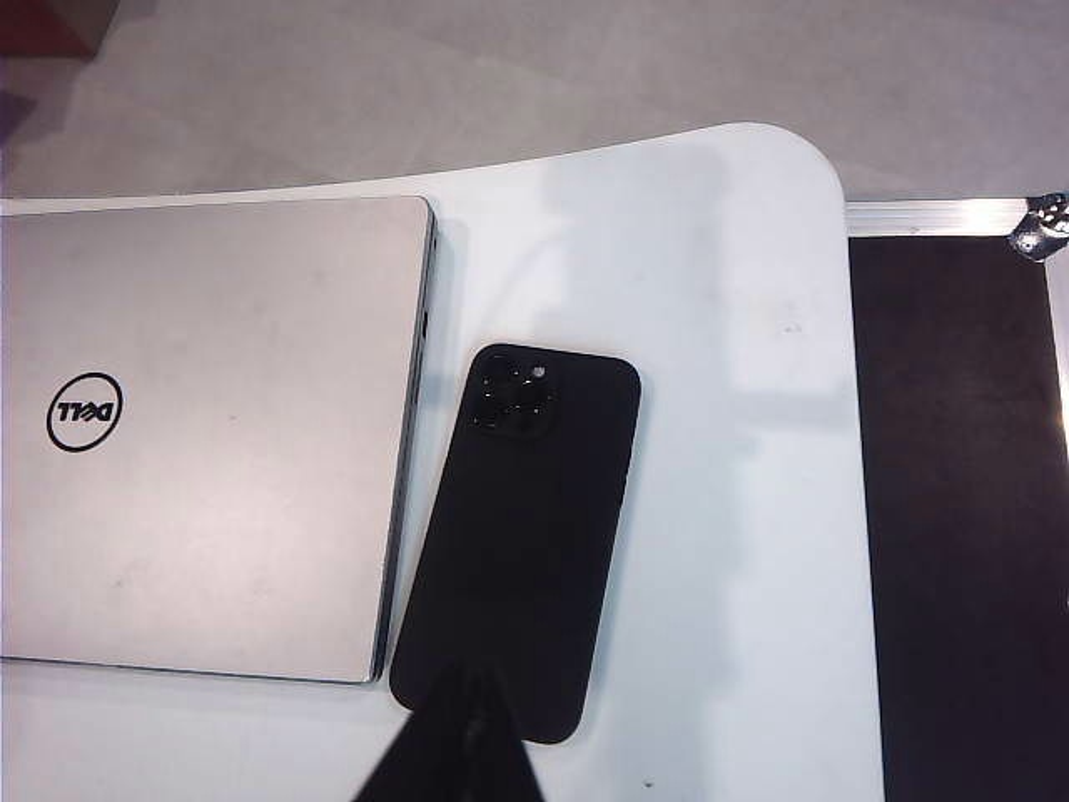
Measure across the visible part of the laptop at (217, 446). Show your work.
True size ≈ 22.9 cm
Edges: (217, 206), (217, 672)
Apparent size = 672 − 206 = 466 px
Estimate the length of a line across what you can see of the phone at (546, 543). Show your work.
True size ≈ 7.6 cm
Edges: (431, 518), (610, 557)
Apparent size = √((610 − 431)² + (557 − 518)²) = 183 px
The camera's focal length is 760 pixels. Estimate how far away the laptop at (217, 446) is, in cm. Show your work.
Depth = focal length × true size / apparent size = 760 × 22.9 / 466 = 37.3 cm
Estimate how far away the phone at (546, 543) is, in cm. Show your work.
Depth = focal length × true size / apparent size = 760 × 7.6 / 183 = 31.6 cm
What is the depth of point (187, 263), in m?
0.387
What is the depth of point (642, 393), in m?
0.343
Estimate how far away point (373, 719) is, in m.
0.317
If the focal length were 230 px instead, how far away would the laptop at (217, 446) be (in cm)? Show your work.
Depth = focal length × true size / apparent size = 230 × 22.9 / 466 = 11.3 cm
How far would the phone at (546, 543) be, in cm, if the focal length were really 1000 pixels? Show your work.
Depth = focal length × true size / apparent size = 1000 × 7.6 / 183 = 41.5 cm
